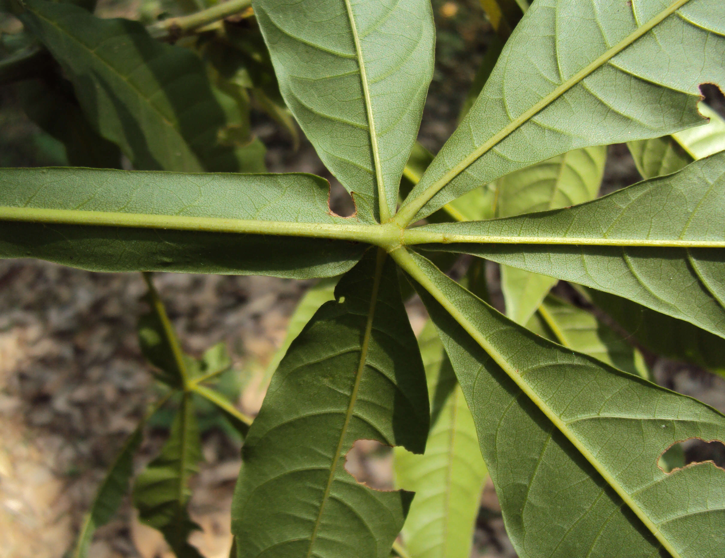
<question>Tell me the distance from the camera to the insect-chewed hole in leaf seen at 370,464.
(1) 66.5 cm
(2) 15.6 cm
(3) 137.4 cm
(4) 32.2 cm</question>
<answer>2</answer>
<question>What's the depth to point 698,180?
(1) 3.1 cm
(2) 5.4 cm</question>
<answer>2</answer>
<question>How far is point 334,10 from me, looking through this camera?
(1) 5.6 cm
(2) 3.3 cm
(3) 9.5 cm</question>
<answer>1</answer>
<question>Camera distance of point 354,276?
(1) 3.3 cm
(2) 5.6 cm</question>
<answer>2</answer>
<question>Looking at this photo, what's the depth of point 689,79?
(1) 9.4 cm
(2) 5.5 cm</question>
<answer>2</answer>
